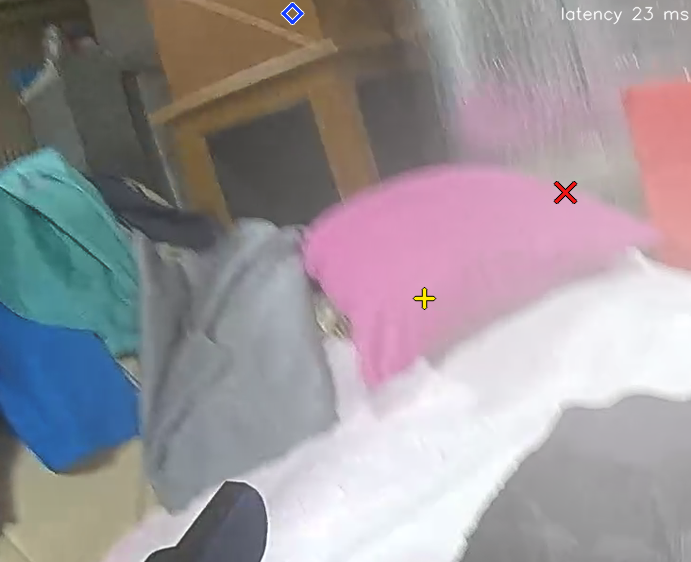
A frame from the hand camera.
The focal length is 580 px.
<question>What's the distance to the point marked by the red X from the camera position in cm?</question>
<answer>71.9cm from the camera.</answer>
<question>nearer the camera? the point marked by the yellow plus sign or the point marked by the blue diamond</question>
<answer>Closer: the point marked by the yellow plus sign</answer>
